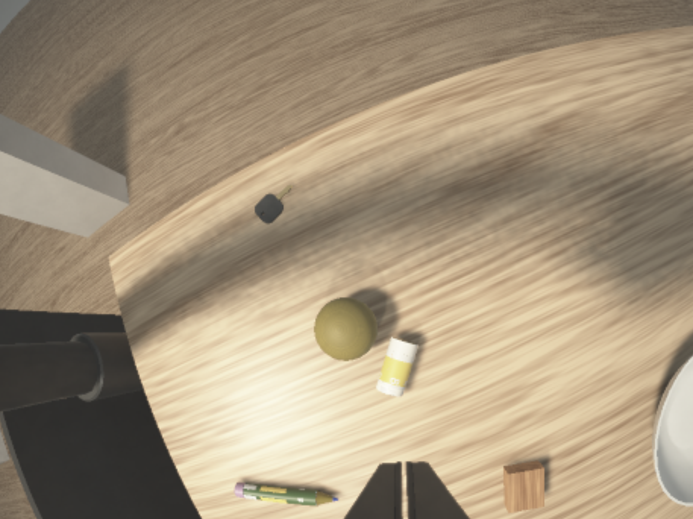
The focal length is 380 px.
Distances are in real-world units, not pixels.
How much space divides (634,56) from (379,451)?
0.576 meters

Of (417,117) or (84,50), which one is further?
(84,50)

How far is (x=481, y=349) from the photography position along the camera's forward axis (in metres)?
0.330

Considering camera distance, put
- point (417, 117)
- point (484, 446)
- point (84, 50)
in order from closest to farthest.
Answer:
point (484, 446) → point (417, 117) → point (84, 50)

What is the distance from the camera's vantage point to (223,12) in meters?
1.507

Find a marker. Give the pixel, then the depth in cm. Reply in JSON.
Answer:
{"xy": [282, 495], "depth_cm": 32.8}

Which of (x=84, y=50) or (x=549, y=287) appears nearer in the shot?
(x=549, y=287)

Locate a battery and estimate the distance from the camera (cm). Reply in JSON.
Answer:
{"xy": [396, 366], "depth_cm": 31.8}

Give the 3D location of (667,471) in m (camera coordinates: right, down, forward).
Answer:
(0.334, 0.217, 0.242)

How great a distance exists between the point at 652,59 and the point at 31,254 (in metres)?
2.446

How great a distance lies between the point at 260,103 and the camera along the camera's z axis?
1349 mm

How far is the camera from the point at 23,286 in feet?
5.028

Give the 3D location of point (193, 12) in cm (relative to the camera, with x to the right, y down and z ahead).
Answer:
(-81.9, -127.8, 156.0)

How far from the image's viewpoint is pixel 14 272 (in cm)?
157.2

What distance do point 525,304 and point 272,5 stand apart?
68.45 inches

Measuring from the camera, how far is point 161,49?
155.3cm

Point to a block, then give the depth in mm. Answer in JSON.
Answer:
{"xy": [523, 486], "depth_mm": 278}

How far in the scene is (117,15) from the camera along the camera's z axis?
1743 millimetres

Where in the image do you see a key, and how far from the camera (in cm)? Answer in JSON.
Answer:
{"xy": [270, 205], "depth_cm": 39.2}

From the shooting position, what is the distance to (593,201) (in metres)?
0.328

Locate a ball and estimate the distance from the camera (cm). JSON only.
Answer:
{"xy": [346, 328], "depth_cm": 30.2}

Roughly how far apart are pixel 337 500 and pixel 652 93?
0.605 metres
